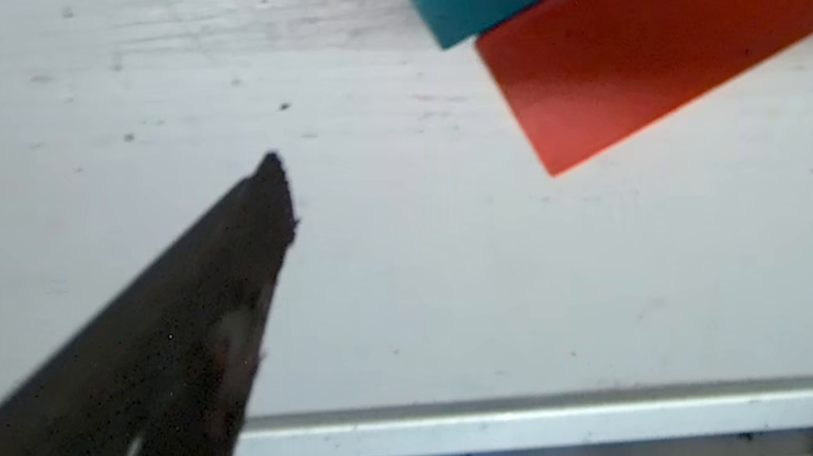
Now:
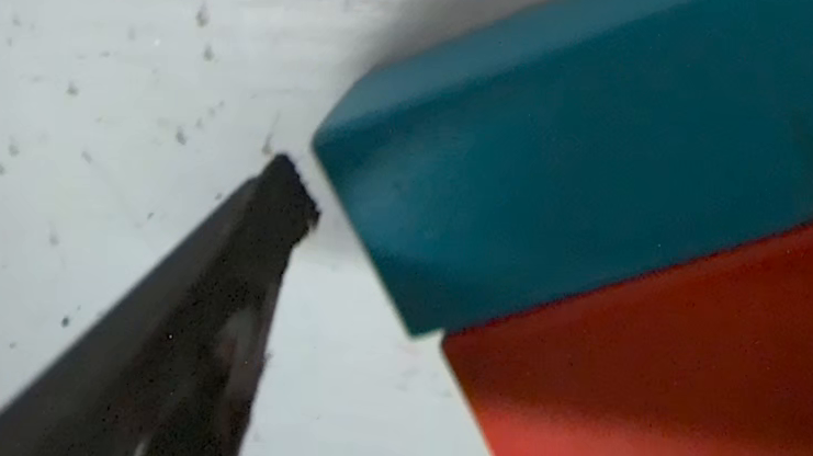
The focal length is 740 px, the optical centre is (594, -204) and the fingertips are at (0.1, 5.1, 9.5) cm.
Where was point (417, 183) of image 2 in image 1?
out of view
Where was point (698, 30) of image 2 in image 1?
out of view
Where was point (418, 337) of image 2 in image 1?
[452, 47]
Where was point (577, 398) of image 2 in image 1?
[573, 62]
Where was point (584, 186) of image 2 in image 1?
out of view
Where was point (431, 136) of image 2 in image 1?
out of view
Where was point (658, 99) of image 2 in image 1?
out of view
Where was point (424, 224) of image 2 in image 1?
out of view
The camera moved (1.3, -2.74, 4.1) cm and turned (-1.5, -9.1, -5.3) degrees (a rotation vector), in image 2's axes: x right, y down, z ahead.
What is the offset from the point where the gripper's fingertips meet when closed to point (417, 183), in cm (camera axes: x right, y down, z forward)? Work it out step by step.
Match in image 1: out of view, so can't triangulate
Estimated depth ≈ 8.8 cm
Right of the camera ≈ -2.1 cm
Down from the camera ≈ 4.3 cm
From the fingertips = (right, down, depth) - fingertips = (-2.1, 4.3, 8.8) - (0.1, 5.1, 9.5) = (-2.2, -0.8, -0.7) cm
Between the fingers? maybe
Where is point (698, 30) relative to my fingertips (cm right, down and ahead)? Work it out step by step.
Match in image 1: out of view, so can't triangulate
Estimated depth ≈ 8.0 cm
Right of the camera ≈ 1.1 cm
Down from the camera ≈ 2.3 cm
From the fingertips = (right, down, depth) - fingertips = (1.1, 2.3, 8.0) - (0.1, 5.1, 9.5) = (1.0, -2.8, -1.5) cm
Between the fingers? no
